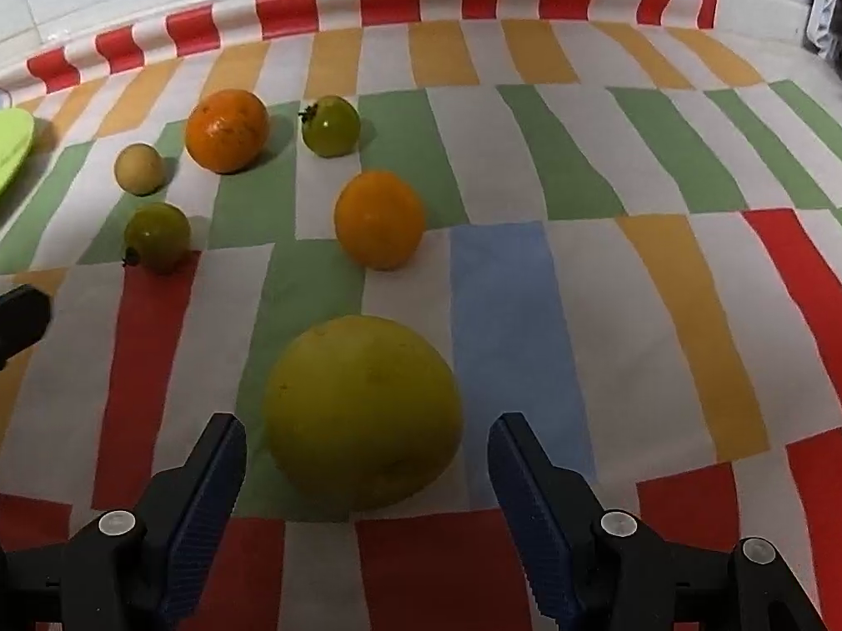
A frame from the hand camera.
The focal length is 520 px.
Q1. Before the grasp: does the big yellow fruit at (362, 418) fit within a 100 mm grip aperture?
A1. yes

